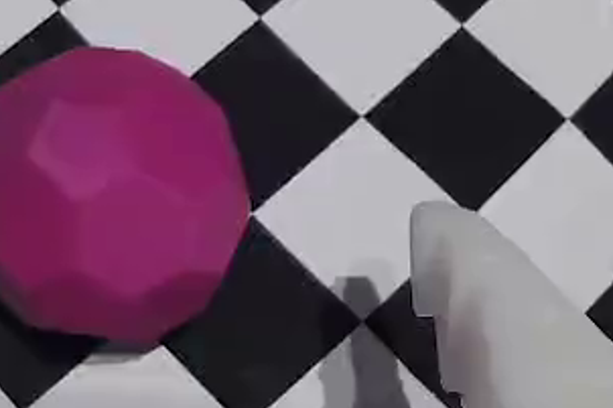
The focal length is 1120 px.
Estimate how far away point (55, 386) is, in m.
0.130
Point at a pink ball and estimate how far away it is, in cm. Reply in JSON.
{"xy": [104, 206], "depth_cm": 11.0}
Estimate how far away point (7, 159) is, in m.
0.112
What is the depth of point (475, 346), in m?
0.093
